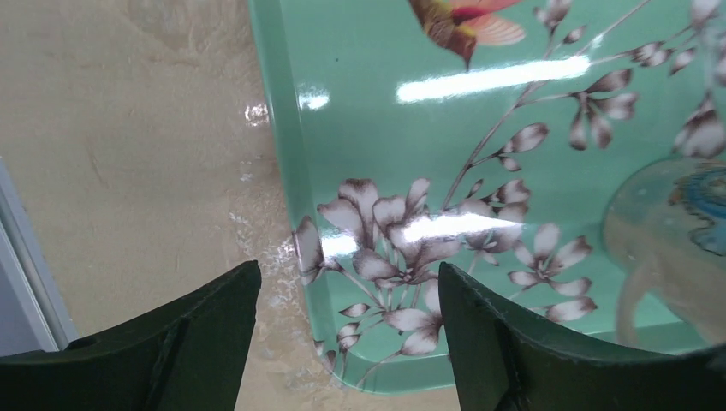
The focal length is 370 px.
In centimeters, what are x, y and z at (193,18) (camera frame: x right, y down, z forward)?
(-8.1, -8.8, 16.9)

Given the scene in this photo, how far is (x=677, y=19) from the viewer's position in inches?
7.06

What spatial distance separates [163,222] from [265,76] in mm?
99

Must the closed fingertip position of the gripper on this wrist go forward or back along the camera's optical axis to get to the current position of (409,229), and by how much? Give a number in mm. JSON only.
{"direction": "forward", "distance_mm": 60}

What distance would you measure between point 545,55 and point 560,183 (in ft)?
0.227

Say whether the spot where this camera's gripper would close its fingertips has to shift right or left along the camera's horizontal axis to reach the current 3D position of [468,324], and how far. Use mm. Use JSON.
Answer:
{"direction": "right", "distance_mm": 37}

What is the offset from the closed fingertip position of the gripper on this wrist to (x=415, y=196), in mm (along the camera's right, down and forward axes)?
(34, -31, 53)

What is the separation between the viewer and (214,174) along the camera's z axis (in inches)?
7.64

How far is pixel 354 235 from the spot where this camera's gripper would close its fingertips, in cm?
6.0

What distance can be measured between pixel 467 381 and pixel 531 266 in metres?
0.135

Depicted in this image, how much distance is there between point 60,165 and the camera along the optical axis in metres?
0.187

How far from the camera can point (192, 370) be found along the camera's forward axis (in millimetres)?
88

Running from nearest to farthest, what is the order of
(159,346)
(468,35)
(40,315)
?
(159,346)
(468,35)
(40,315)

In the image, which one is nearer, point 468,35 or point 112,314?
point 468,35

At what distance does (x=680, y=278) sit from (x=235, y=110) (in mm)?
221

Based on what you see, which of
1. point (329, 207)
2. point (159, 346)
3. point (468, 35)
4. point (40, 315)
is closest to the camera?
point (159, 346)

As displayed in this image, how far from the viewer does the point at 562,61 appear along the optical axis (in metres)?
0.182

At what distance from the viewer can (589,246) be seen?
220 mm

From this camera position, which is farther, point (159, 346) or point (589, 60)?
point (589, 60)

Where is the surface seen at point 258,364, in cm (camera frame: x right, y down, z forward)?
(-7.1, 10.1, 23.8)

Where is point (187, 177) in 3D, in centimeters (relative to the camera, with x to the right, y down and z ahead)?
(-9.6, -1.6, 19.4)

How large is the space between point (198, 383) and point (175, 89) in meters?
0.144

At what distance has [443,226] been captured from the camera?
0.685 ft

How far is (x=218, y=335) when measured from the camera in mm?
104

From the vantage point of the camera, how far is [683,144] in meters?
0.202

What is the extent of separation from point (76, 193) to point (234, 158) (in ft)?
0.283

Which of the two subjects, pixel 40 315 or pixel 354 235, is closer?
pixel 354 235
